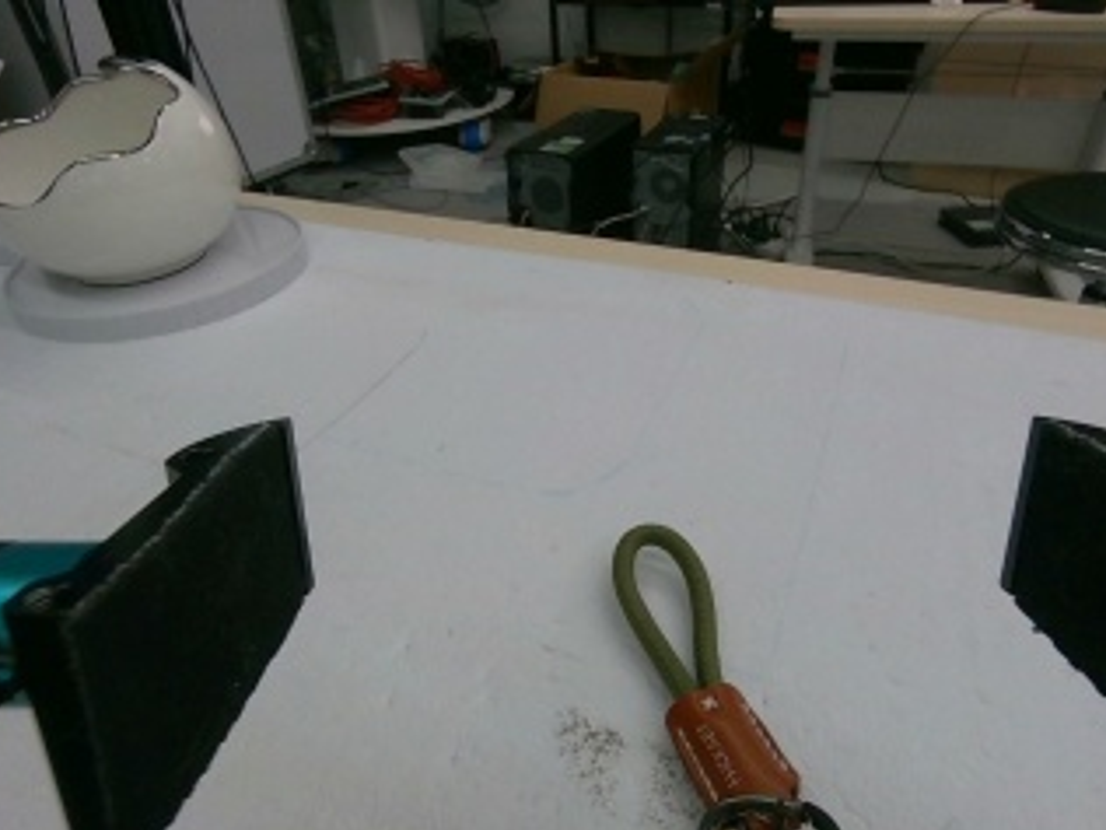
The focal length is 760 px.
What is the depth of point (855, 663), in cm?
22.8
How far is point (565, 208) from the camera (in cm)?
165.3
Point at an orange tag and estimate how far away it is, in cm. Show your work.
Pixel: (729, 754)
Edge pixels: (694, 693), (753, 792)
Apparent size = sqrt((753 - 694)**2 + (792 - 693)**2) = 115 px
Physical size ~ 2.8 cm
Depth = focal length * physical size / apparent size = 760 * 2.8 / 115 = 18.5 cm
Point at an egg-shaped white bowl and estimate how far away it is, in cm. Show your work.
Pixel: (103, 183)
Edge pixels: (8, 244), (223, 119)
Apparent size = sqrt((223 - 8)**2 + (244 - 119)**2) = 249 px
Physical size ~ 12.7 cm
Depth = focal length * physical size / apparent size = 760 * 12.7 / 249 = 38.8 cm
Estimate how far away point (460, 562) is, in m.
0.27
